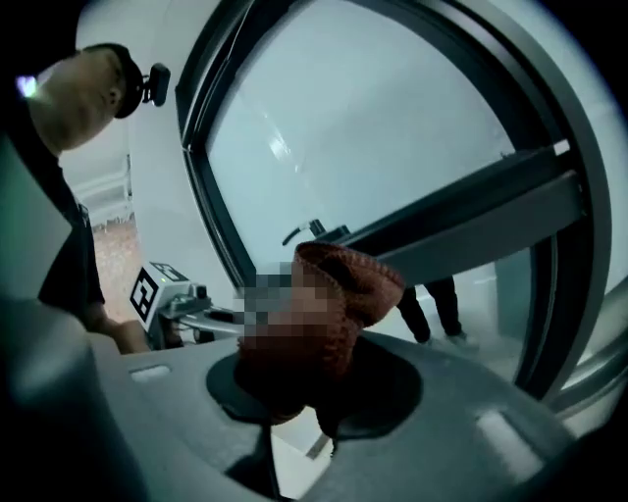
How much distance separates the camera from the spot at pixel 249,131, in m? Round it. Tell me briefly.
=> Somewhere near 0.37 m.
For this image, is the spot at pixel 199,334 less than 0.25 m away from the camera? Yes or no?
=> yes
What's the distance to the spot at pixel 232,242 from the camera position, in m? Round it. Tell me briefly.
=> About 0.56 m from the camera.
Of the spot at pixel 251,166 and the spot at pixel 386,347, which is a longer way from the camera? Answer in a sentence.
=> The spot at pixel 251,166 sits farther back.
